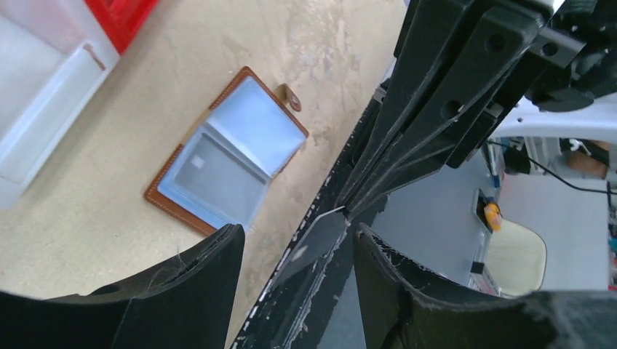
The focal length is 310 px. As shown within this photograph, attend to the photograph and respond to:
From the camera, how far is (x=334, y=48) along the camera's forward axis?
1.421ft

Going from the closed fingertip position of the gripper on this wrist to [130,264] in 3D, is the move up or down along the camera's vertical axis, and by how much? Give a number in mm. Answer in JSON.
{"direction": "down", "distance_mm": 45}

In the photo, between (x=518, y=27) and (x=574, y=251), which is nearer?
(x=518, y=27)

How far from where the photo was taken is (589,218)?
86.08 inches

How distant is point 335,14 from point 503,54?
355mm

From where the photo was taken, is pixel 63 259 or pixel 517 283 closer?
pixel 63 259

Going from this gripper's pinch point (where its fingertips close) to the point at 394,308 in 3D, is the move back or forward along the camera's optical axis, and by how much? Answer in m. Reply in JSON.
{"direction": "back", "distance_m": 0.072}

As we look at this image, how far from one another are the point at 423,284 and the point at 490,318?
0.035 meters

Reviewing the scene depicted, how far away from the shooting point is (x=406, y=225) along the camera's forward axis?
0.536 meters

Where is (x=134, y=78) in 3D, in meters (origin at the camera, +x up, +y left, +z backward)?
(0.082, 0.147, -0.255)

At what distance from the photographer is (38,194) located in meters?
0.210

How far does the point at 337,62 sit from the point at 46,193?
1.172 ft

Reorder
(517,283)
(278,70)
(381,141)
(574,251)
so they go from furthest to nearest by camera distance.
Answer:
(574,251), (517,283), (278,70), (381,141)

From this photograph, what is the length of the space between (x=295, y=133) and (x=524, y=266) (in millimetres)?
1353

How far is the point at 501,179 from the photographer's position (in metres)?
0.888

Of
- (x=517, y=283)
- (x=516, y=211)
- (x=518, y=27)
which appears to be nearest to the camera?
(x=518, y=27)

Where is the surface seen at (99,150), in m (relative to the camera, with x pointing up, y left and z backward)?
(0.020, 0.163, -0.236)

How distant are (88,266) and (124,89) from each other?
13.9cm

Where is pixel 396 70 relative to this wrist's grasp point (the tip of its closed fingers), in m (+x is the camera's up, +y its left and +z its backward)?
(0.080, -0.051, -0.013)

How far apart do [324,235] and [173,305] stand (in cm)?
11.8

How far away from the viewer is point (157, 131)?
266mm

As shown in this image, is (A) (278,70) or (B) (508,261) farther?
(B) (508,261)

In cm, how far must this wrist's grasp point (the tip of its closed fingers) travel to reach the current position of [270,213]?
20.4

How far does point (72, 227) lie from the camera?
0.730 ft

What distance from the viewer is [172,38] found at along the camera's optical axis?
27.8 centimetres

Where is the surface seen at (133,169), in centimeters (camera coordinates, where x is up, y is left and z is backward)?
(0.7, 14.6, -25.2)

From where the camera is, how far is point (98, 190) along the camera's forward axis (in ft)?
0.770
